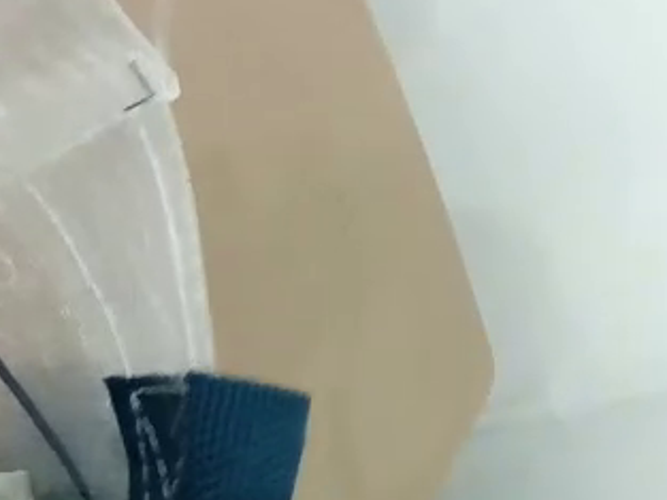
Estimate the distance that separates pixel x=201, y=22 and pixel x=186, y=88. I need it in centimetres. A straight line from pixel x=201, y=22 to pixel x=186, y=88 would be 6.3 cm long.
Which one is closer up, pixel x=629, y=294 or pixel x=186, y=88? From the camera's viewpoint, the closer of pixel x=629, y=294 and pixel x=186, y=88 is pixel x=186, y=88.
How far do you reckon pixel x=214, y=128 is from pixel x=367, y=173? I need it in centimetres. Pixel x=367, y=173 lies at a distance from pixel x=214, y=128 of about 19.9 cm.
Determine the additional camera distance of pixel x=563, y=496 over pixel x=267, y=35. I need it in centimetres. The depth gap between pixel x=267, y=35 and the farther pixel x=563, y=496 is 74.3 cm.
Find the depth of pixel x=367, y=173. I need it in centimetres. The z-distance from the camera to pixel x=367, y=173 is 66.3 cm.
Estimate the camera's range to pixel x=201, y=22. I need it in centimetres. From the viewpoint of this photo, pixel x=201, y=22 is 51.4 cm away.
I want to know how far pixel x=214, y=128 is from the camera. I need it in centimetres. Along the camera's viewing axis, pixel x=214, y=128 is 49.5 cm out.
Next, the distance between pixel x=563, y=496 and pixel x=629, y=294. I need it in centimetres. The distance from pixel x=563, y=496 to pixel x=629, y=294 is 40.6 cm.
